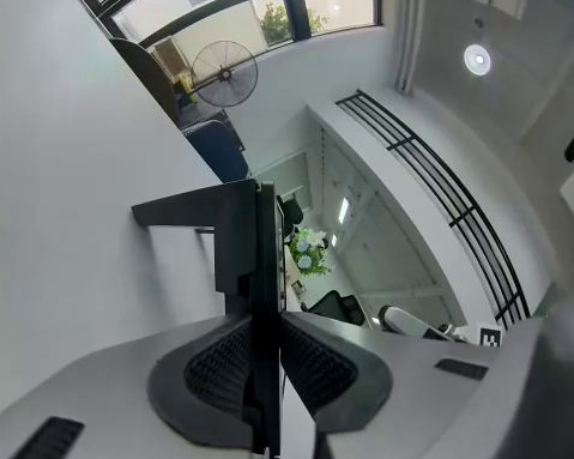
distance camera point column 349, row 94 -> around 323 centimeters
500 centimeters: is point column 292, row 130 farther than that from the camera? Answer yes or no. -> no
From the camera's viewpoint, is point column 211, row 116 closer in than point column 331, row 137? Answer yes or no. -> yes
